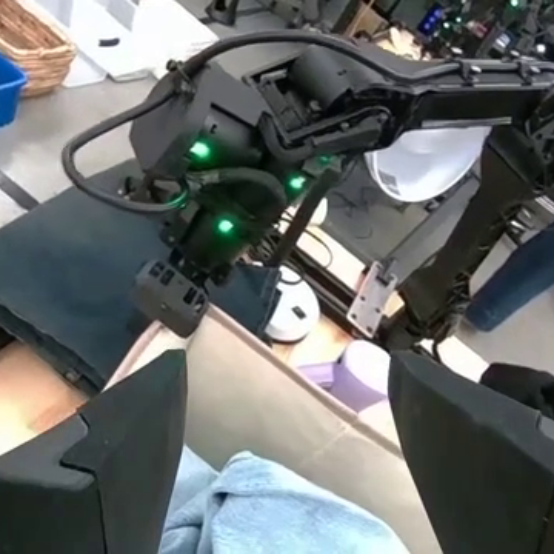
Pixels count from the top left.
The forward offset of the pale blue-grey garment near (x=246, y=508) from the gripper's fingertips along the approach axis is 10.2 centimeters.
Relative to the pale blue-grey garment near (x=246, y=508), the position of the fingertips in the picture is higher.
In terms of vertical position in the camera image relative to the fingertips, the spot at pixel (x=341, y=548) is further down.
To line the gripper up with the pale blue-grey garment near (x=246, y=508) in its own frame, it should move 0.7 centimeters to the left and 14.0 centimeters down.
